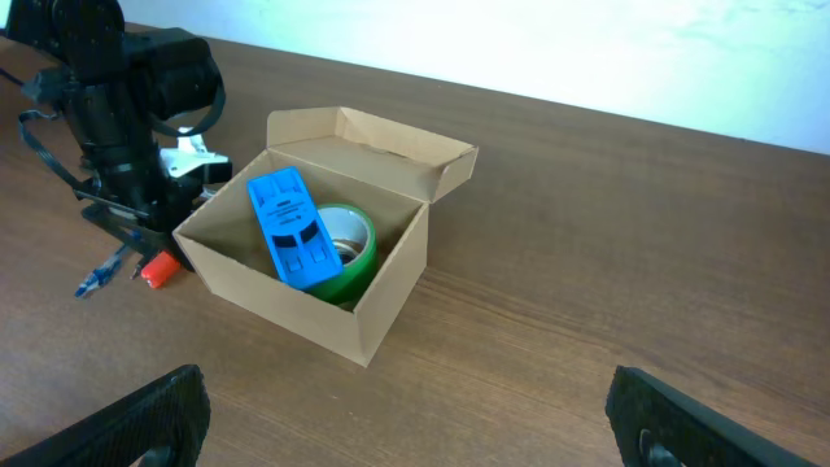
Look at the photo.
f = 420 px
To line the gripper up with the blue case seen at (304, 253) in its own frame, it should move 9.7 cm left and 10.1 cm down.
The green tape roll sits 34.2 cm from the gripper's fingertips.
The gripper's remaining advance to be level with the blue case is 25.9 cm.
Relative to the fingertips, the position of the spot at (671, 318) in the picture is higher.
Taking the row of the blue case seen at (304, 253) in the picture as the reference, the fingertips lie below it.
